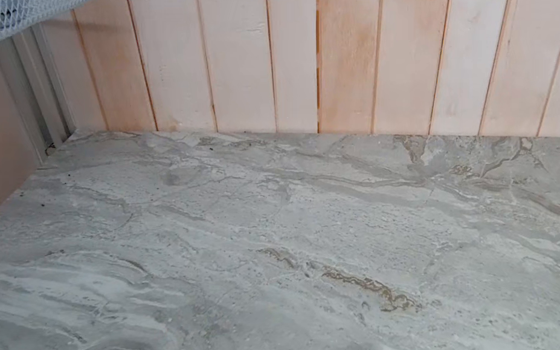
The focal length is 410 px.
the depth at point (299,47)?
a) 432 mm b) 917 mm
a
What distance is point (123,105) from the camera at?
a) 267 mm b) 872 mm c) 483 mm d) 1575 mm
c
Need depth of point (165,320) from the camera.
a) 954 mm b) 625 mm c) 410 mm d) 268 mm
d
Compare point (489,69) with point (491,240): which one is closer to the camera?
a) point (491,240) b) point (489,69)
a
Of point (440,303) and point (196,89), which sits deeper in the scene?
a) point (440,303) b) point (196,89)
b
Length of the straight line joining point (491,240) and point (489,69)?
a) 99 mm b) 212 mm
b
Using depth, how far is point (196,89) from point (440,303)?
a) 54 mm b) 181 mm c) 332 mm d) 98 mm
c
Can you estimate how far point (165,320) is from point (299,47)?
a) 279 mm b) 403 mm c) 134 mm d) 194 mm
a
